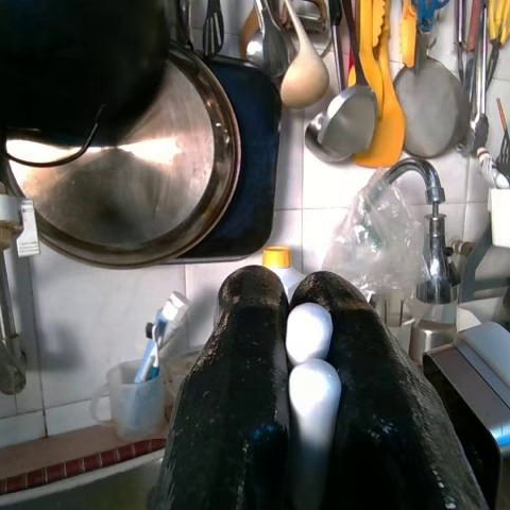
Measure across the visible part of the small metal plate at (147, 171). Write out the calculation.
Actual span ~ 26.1 cm
Endpoints: (47, 242), (232, 112)
Span in pixels = sqrt((232 - 47)**2 + (242 - 112)**2) = 226 px
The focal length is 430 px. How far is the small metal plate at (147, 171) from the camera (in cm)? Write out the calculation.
Distance = focal length * actual span / span in pixels = 430 * 26.1 / 226 = 49.7 cm
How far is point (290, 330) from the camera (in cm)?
7.2
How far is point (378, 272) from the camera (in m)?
0.62
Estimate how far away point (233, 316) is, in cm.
7.5
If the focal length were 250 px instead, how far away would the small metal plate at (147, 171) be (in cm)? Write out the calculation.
Distance = focal length * actual span / span in pixels = 250 * 26.1 / 226 = 28.9 cm
